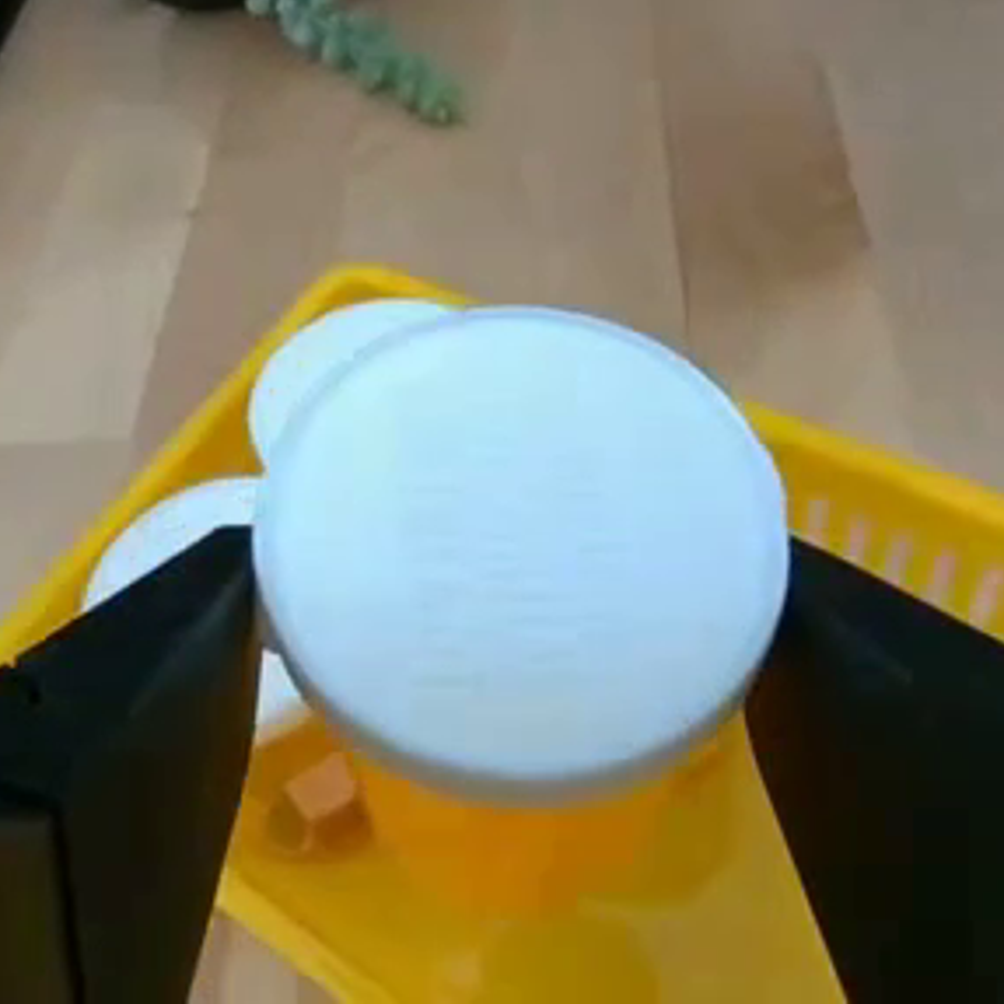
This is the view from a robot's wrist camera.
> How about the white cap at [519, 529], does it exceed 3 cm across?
Yes.
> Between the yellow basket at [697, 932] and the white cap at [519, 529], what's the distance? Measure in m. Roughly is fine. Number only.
0.14
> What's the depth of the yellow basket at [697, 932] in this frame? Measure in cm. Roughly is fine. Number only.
19
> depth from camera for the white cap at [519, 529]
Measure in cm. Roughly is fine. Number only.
9
